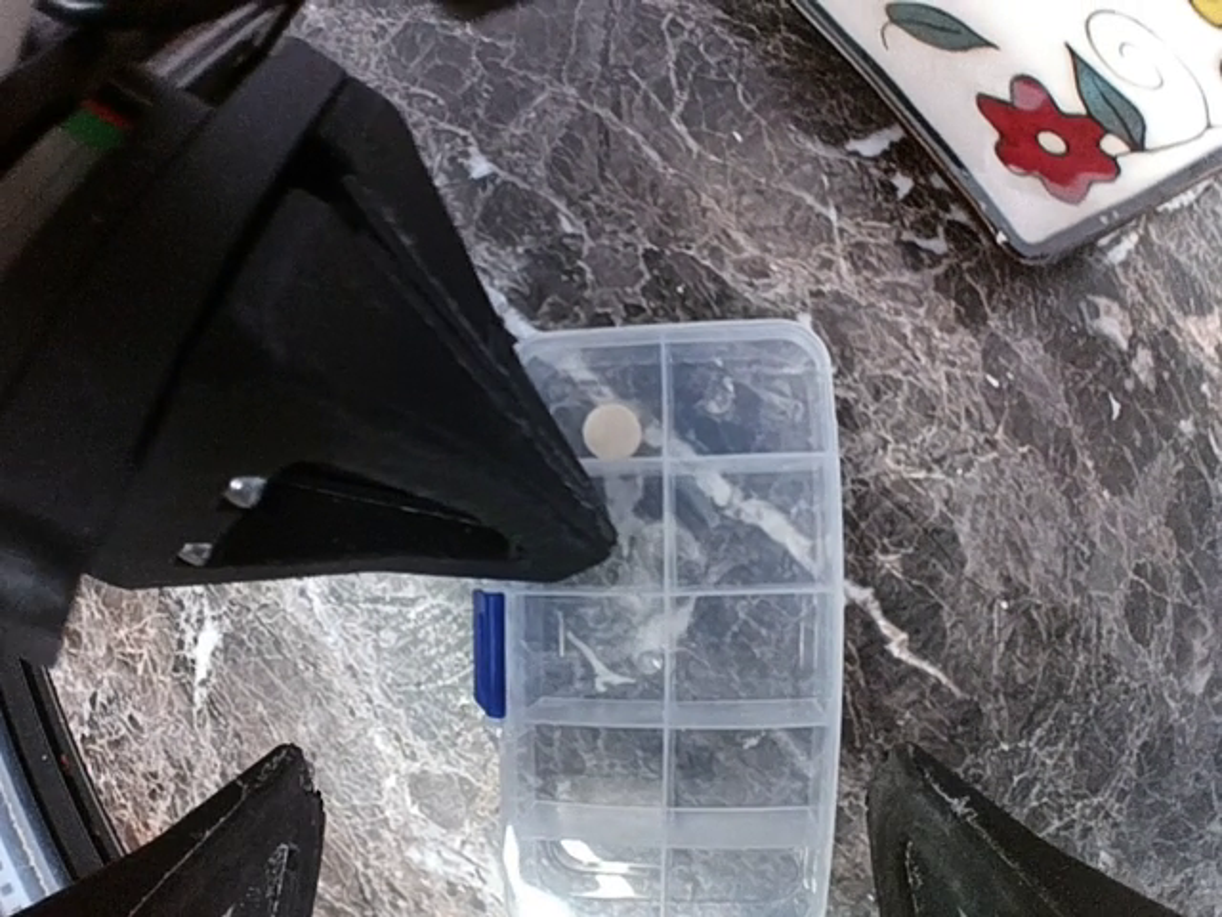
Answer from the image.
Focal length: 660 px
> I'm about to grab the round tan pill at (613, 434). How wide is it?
1.3 centimetres.
